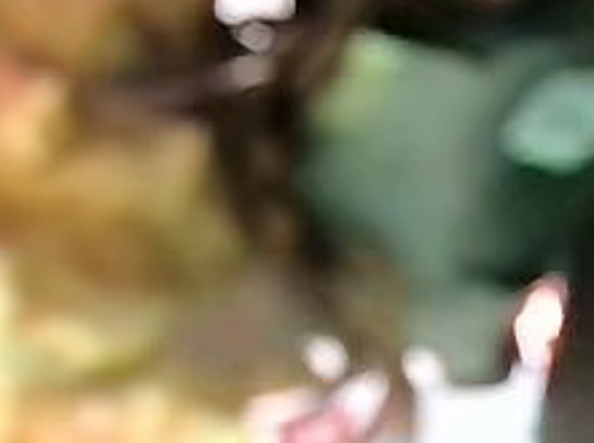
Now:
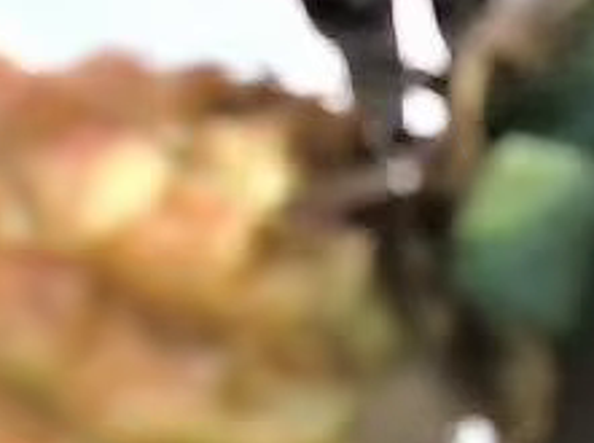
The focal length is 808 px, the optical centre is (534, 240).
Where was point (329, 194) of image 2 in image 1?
moved
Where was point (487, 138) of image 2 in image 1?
moved
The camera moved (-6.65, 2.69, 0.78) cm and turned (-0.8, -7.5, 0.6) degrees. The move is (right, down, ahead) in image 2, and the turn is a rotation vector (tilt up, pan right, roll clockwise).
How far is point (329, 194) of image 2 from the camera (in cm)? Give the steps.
Match in image 1: it moved, so can't triangulate
Estimated depth ≈ 11.1 cm
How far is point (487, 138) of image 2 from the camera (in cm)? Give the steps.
Match in image 1: it moved, so can't triangulate
Estimated depth ≈ 9.9 cm
